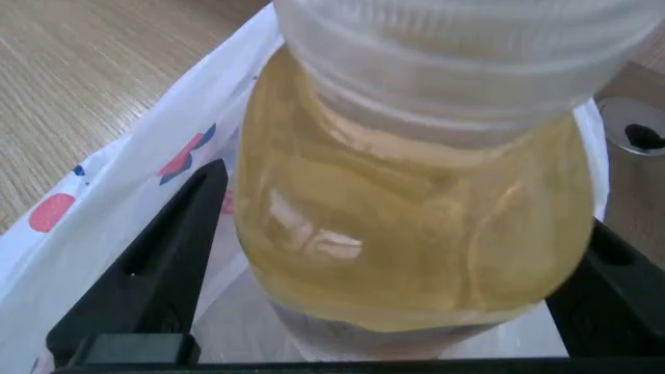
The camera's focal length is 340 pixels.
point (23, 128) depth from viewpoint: 22.1 centimetres.
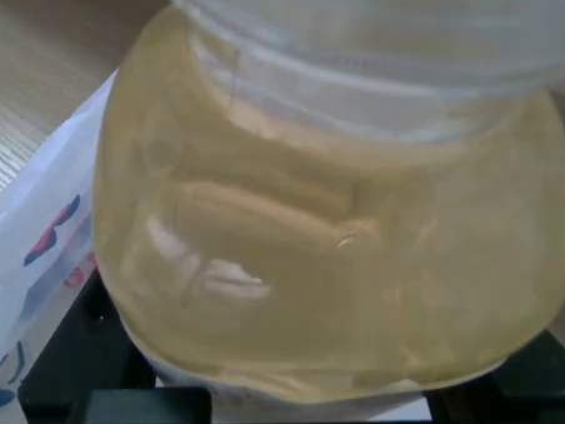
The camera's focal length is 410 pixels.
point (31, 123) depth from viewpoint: 25.4 centimetres.
